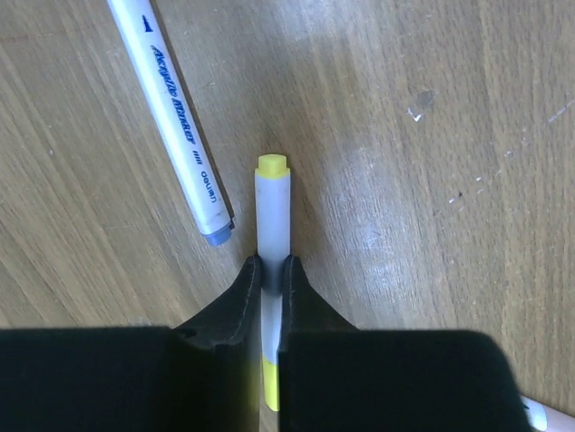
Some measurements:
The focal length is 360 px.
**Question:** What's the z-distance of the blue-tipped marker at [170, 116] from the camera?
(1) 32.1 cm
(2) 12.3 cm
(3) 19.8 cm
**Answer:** (2) 12.3 cm

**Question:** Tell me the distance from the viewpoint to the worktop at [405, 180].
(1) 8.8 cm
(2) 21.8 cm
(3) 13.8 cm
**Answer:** (3) 13.8 cm

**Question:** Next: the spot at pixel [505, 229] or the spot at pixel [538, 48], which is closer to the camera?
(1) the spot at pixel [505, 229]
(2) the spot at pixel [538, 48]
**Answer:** (2) the spot at pixel [538, 48]

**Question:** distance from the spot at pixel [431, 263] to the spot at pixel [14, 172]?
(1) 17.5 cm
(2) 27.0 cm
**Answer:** (1) 17.5 cm

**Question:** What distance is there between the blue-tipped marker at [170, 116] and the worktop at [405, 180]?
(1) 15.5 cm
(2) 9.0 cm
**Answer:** (2) 9.0 cm

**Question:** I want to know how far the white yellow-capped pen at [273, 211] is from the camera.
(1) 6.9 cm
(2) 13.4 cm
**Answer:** (2) 13.4 cm

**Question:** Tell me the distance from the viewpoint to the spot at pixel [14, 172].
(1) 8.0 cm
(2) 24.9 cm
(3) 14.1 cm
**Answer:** (3) 14.1 cm

